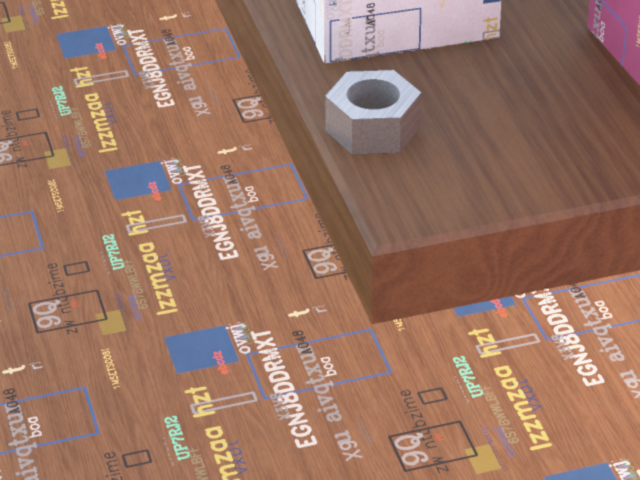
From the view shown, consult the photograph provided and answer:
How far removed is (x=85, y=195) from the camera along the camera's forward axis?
2100mm

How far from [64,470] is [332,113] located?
3.996ft

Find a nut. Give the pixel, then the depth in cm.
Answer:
[373,112], 60.6 cm

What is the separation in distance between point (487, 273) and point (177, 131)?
5.296 feet

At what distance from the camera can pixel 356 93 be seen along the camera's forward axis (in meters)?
0.622

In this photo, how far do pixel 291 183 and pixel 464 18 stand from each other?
57.59 inches

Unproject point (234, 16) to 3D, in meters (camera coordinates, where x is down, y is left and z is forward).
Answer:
(-0.079, 0.030, 0.706)

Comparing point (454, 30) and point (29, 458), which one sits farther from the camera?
point (29, 458)

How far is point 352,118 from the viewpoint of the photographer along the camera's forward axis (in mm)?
604

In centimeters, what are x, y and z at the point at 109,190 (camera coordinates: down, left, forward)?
(-5.2, 22.3, 210.7)

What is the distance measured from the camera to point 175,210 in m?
2.079

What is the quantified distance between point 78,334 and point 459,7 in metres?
1.318

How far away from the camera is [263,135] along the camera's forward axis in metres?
2.183

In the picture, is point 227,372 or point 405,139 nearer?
point 405,139

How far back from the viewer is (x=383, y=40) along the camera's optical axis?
25.62 inches

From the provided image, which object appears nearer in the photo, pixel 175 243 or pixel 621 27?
pixel 621 27

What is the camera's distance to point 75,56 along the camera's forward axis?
2308 millimetres

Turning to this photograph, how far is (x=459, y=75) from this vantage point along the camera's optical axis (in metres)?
0.646
